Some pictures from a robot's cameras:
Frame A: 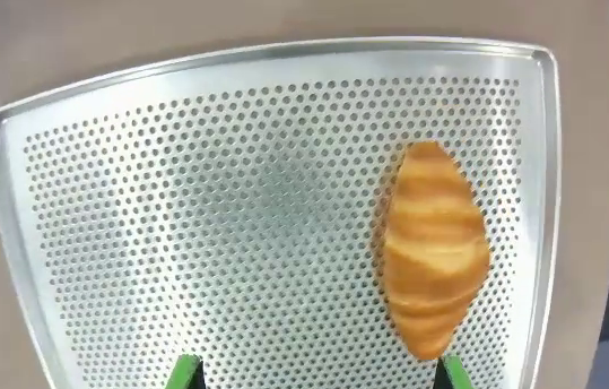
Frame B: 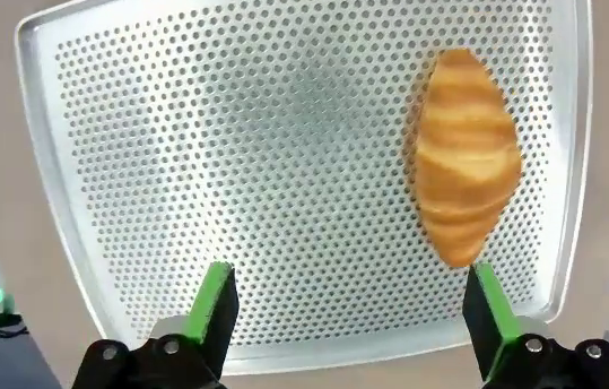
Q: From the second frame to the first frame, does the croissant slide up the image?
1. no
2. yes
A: 1
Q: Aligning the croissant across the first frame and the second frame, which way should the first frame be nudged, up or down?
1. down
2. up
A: 2
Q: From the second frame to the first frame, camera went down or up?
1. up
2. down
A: 1
